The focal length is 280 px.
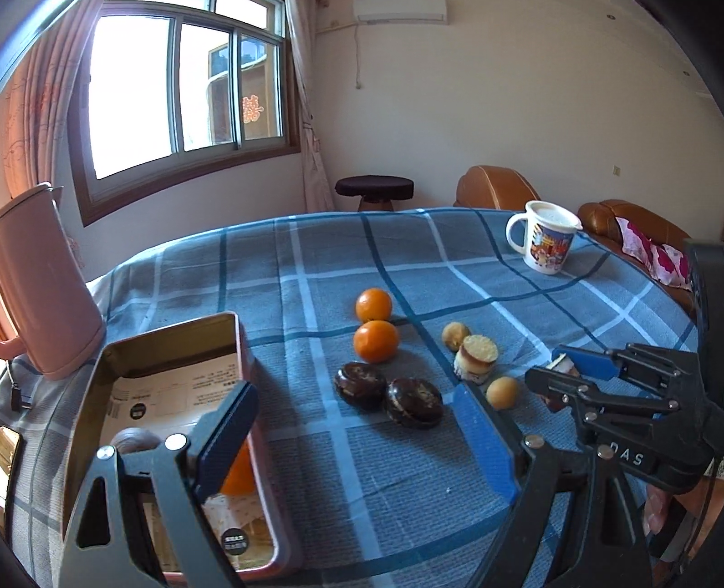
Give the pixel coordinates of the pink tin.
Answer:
(246,357)

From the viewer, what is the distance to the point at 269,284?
0.334 m

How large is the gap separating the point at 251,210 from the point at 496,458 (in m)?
1.873

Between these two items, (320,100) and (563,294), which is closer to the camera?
(563,294)

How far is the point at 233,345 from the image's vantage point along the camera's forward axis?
235mm

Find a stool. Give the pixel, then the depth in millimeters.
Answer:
(374, 189), 1931 millimeters

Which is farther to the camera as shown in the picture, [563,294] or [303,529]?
[563,294]

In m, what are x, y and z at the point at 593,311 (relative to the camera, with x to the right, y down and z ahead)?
(0.327, 0.020, 0.292)

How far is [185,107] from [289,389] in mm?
1619

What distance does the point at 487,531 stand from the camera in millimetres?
106

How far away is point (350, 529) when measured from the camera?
0.378 ft

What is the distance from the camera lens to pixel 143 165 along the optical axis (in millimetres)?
861

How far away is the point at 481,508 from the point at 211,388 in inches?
8.83

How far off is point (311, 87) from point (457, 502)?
2.623 m

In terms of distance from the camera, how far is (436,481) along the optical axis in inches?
5.59

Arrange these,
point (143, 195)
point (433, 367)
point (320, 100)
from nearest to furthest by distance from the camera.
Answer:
1. point (433, 367)
2. point (143, 195)
3. point (320, 100)

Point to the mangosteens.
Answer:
(413, 402)

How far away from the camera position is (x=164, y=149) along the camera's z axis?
0.993 metres

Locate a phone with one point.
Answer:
[6,452]

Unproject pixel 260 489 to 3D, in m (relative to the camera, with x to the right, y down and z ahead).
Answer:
(-0.047, 0.090, 0.099)

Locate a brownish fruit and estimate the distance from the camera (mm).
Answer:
[132, 441], 106 mm

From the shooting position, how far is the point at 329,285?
0.335 m
